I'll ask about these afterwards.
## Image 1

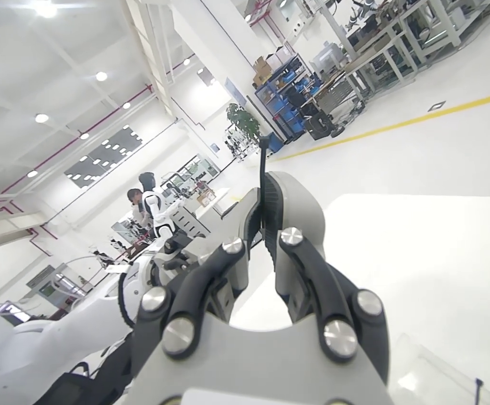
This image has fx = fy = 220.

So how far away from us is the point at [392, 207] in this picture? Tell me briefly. Close to 50 centimetres.
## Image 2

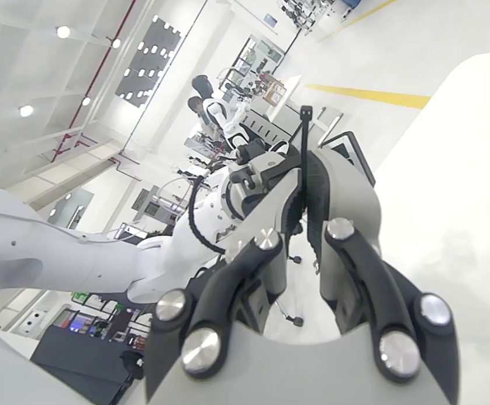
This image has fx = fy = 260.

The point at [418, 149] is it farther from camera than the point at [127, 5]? No.
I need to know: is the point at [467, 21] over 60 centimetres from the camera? Yes.
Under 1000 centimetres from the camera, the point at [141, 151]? Yes.
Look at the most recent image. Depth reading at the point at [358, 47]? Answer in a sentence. It's 313 centimetres away.
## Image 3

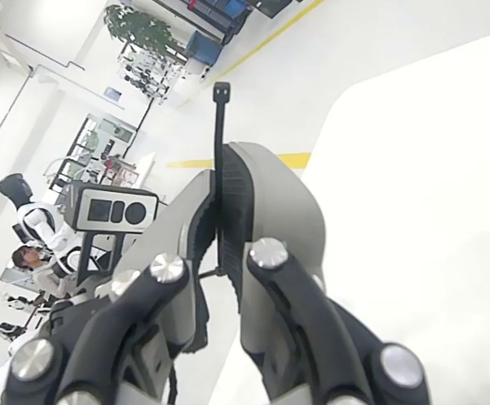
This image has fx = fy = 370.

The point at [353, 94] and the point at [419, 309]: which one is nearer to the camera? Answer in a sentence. The closer one is the point at [419, 309].
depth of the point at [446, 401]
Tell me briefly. About 30 centimetres.
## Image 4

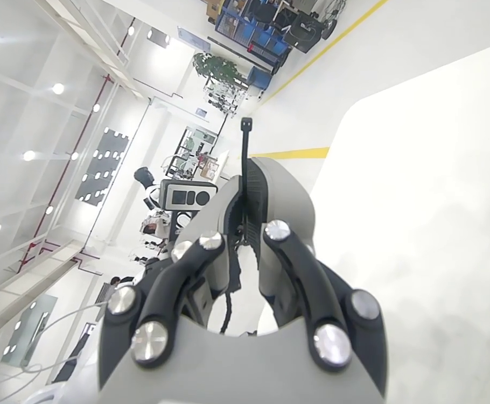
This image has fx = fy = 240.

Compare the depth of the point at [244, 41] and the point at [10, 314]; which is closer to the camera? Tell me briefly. The point at [244, 41], I think.
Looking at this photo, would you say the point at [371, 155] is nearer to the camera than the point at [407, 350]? No.
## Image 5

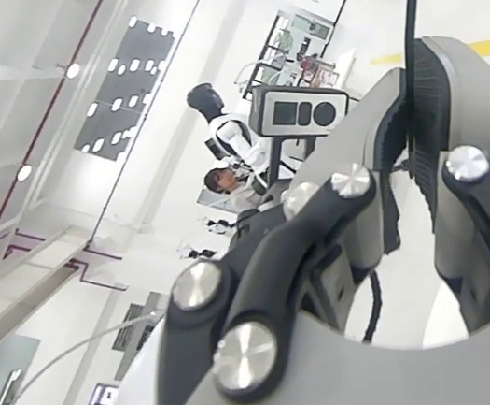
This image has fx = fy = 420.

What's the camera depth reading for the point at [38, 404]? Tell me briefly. Maybe 729 centimetres.
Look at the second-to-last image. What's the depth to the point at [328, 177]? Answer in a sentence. It's about 53 centimetres away.
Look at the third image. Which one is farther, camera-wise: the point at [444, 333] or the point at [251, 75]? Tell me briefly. The point at [251, 75].
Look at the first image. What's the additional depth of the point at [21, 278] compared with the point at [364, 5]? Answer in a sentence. The point at [21, 278] sits 285 centimetres further back.
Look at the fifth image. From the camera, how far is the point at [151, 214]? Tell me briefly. 747 centimetres.
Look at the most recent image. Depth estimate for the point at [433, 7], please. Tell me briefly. 308 centimetres, roughly.
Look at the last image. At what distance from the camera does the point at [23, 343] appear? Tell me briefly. Roughly 755 centimetres.
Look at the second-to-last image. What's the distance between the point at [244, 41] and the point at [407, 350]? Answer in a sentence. It comes to 532 centimetres.
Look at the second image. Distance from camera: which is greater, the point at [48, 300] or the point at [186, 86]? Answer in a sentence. That's the point at [186, 86].
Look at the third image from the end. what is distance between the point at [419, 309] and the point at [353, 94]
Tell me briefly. Roughly 36 centimetres.
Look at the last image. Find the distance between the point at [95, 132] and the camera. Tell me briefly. Estimated at 740 centimetres.
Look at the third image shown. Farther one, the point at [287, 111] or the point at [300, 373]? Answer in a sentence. The point at [287, 111] is deeper.
